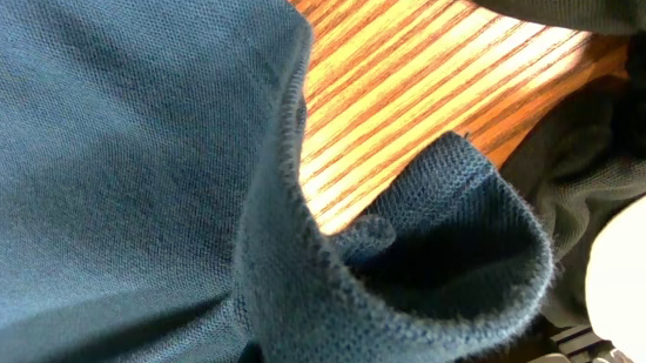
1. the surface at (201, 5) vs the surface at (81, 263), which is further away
The surface at (81, 263).
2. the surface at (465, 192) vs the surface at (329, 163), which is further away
The surface at (329, 163).
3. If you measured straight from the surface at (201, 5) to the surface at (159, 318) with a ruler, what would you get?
Roughly 4.7 in.
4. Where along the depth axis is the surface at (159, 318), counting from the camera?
Roughly 5.9 in.
